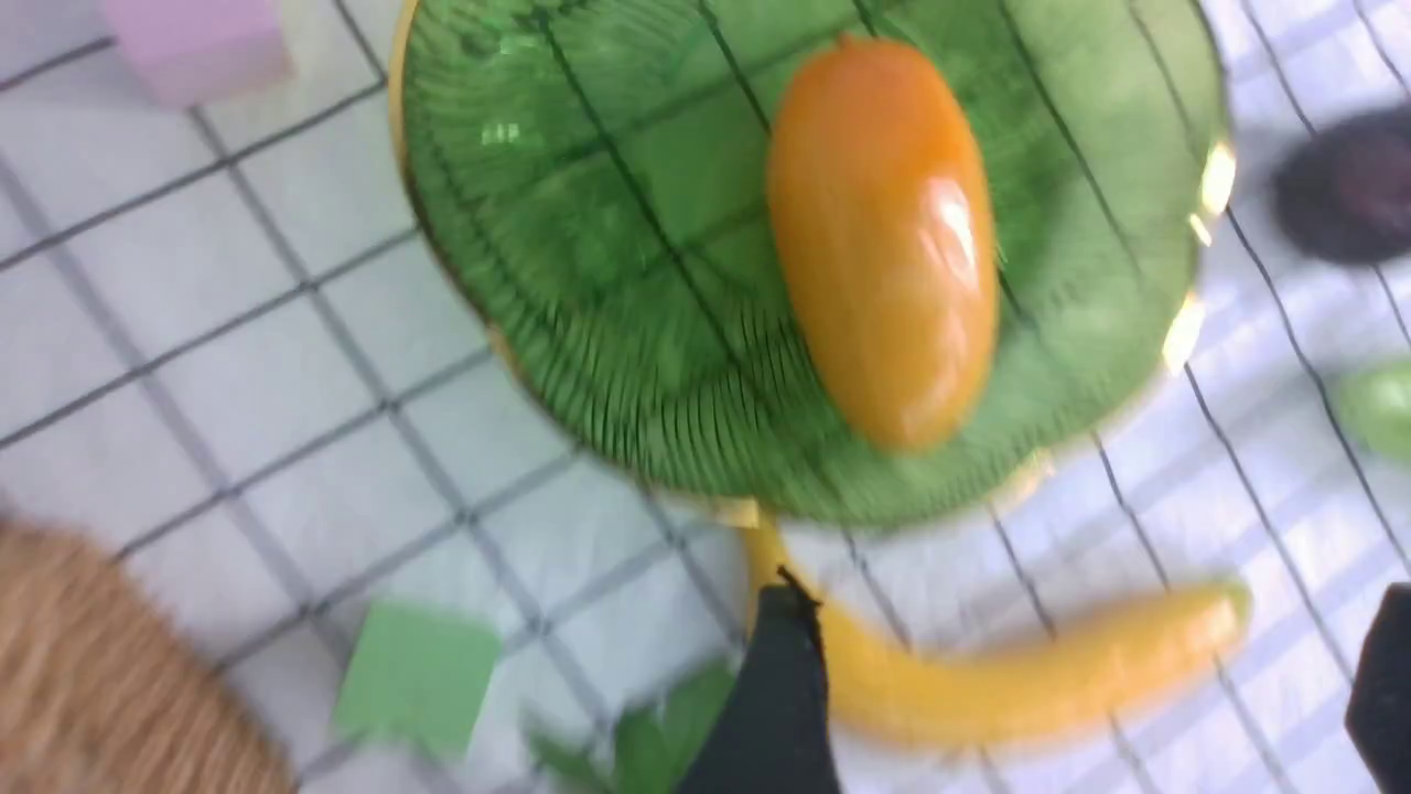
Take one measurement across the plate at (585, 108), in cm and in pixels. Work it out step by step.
Actual size ≈ 21.8 cm
Opposite edges: (443, 265), (1196, 265)
Apparent size = 1196 - 443 = 753 px
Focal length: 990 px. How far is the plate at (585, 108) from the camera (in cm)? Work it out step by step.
Distance from the camera = focal length × actual size / apparent size = 990 × 21.8 / 753 = 28.7 cm
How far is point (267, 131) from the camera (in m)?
0.266
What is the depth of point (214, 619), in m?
0.261
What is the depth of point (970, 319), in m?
0.264
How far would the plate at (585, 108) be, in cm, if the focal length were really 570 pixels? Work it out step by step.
Distance from the camera = focal length × actual size / apparent size = 570 × 21.8 / 753 = 16.5 cm
